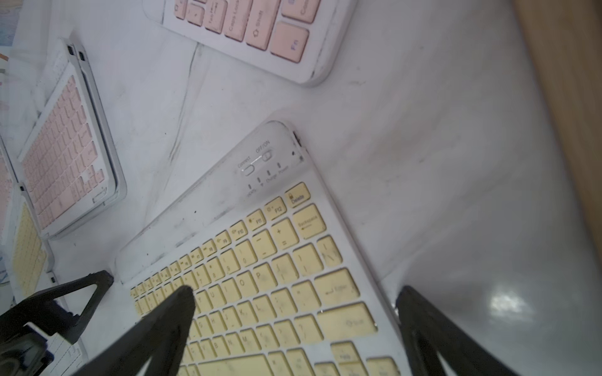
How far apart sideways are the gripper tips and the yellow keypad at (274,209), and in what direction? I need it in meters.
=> 0.013 m left
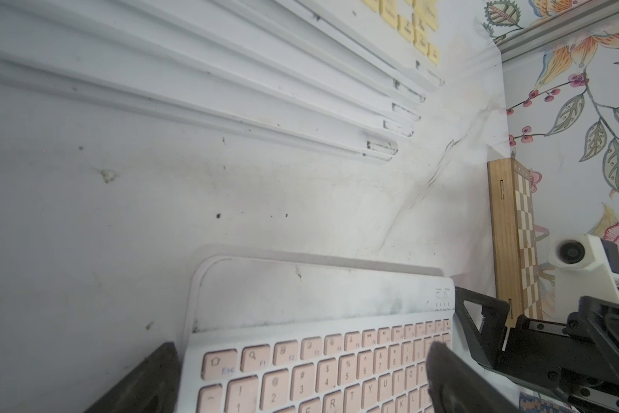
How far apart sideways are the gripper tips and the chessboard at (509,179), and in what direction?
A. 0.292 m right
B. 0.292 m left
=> A
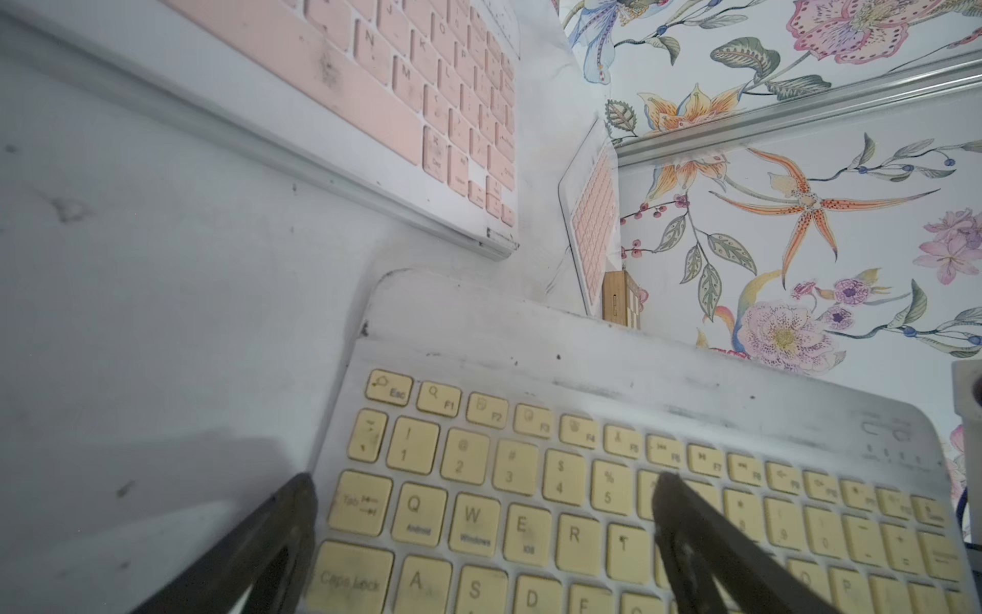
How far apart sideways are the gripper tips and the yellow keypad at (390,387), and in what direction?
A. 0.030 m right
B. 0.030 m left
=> B
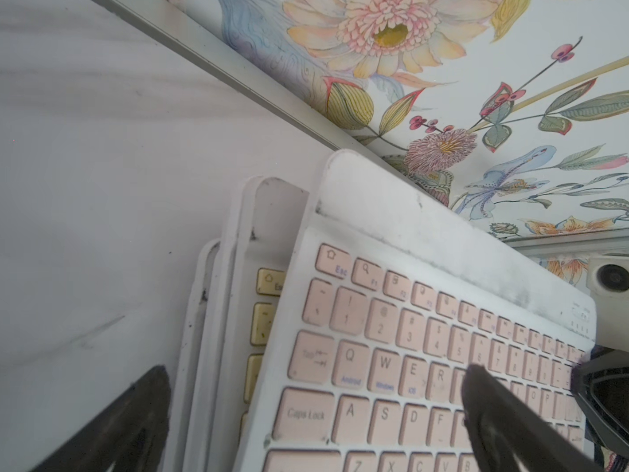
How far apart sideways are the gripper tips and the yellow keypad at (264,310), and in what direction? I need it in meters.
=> 0.020 m left
